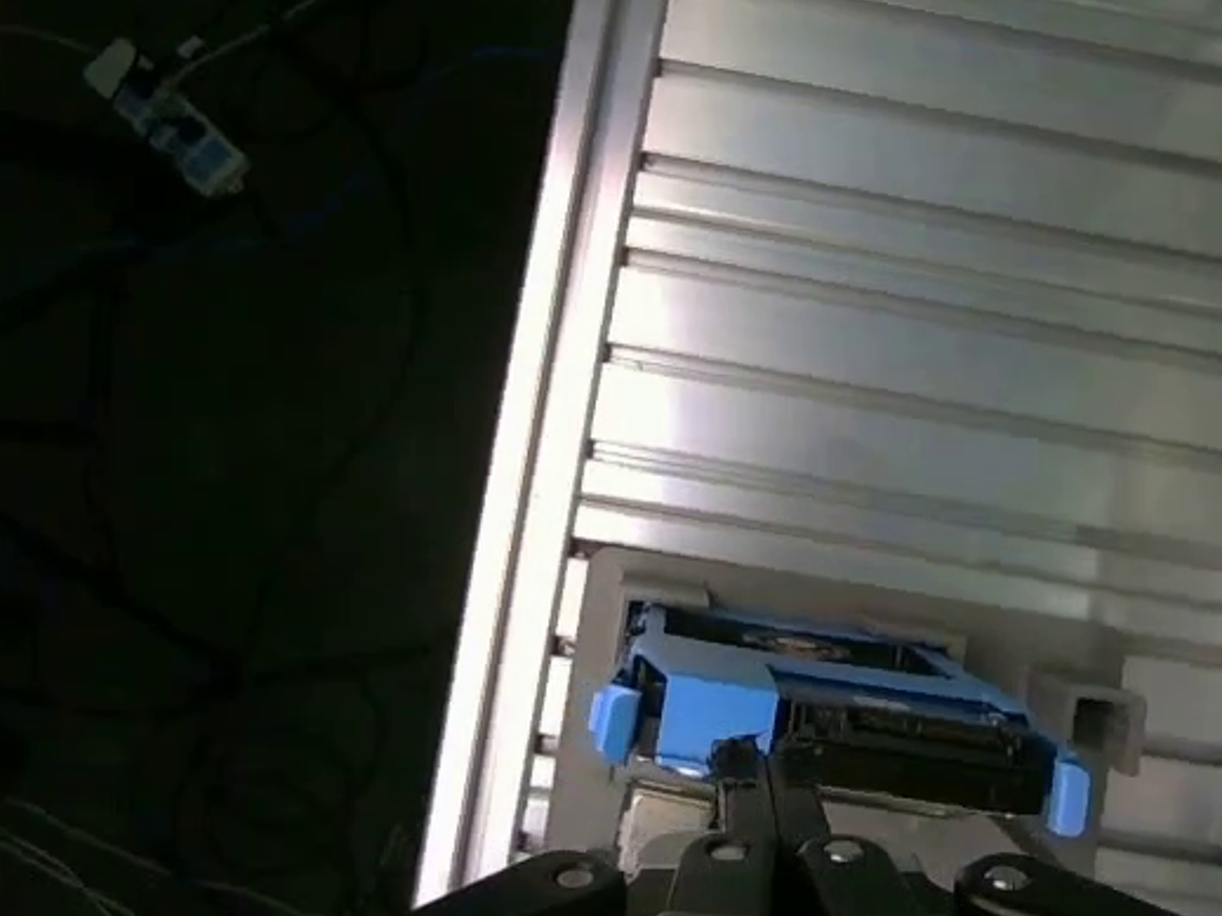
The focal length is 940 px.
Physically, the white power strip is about 24 centimetres in length.
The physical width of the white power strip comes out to 7 centimetres.
